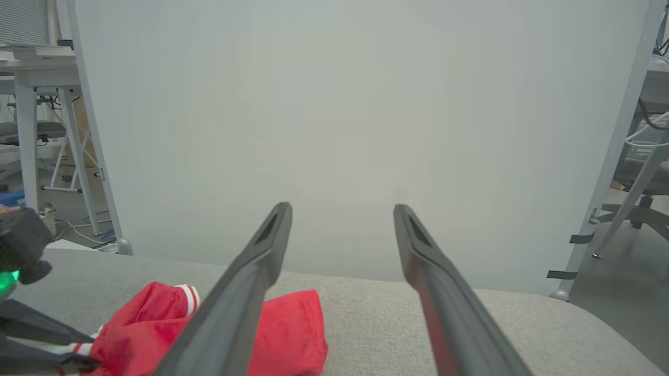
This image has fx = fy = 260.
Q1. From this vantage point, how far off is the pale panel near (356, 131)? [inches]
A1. I'd estimate 21.8 in.

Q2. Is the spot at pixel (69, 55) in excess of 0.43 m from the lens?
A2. Yes.

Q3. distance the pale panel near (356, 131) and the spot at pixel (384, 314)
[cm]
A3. 36.0 cm or so.

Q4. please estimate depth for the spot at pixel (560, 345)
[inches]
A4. Looks like 11.9 in.

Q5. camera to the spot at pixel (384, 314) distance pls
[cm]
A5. Looks like 34.3 cm.

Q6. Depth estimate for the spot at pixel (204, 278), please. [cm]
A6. Maybe 40.7 cm.

